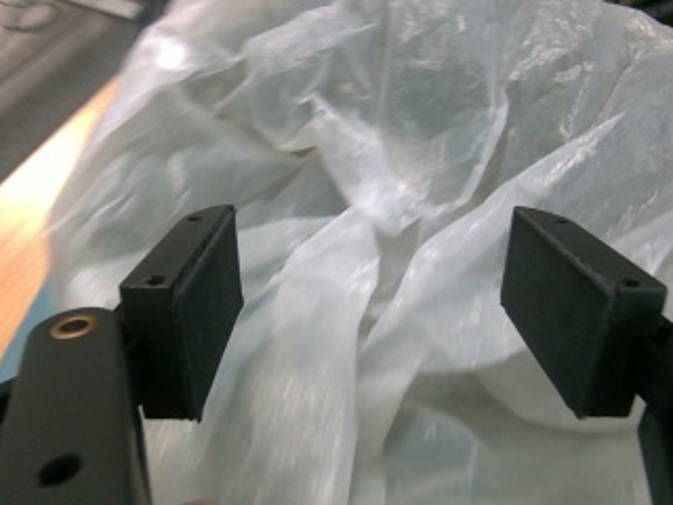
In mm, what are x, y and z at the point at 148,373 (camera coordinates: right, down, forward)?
(-32, 21, 79)

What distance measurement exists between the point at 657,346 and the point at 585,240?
25mm

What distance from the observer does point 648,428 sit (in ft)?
0.235

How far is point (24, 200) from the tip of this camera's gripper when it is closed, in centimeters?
42.9

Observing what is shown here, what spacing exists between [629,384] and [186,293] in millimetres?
78

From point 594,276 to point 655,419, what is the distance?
0.079 ft

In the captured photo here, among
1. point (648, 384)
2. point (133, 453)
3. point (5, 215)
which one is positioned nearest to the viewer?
point (133, 453)

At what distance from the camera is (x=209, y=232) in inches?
3.75

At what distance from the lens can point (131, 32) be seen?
1.586 m

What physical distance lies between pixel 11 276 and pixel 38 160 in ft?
0.421

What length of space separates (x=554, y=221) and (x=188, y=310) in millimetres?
77

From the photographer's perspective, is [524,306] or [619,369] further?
[524,306]

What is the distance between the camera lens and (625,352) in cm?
7.5

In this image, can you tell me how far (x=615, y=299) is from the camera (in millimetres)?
72

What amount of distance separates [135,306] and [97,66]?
68.60 inches

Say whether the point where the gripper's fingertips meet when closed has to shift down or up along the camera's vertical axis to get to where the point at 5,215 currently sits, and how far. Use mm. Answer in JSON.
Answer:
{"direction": "up", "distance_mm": 28}

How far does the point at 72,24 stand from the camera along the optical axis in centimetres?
164.6

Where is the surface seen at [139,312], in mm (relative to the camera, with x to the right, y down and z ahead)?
(-32, 10, 75)

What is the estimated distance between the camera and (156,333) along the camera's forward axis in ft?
0.251

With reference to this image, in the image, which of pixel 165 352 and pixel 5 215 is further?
pixel 5 215

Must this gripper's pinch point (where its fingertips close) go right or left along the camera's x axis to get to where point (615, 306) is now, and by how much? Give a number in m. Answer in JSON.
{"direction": "right", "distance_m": 0.038}

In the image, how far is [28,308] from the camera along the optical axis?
354 mm

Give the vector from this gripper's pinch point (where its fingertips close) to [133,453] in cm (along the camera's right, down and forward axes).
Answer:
(-3.0, 2.8, -5.6)

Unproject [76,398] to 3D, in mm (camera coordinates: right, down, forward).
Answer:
(-33, 19, 58)

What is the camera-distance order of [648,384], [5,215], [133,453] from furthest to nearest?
[5,215] → [648,384] → [133,453]

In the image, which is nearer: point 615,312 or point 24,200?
point 615,312

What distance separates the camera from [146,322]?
0.249ft
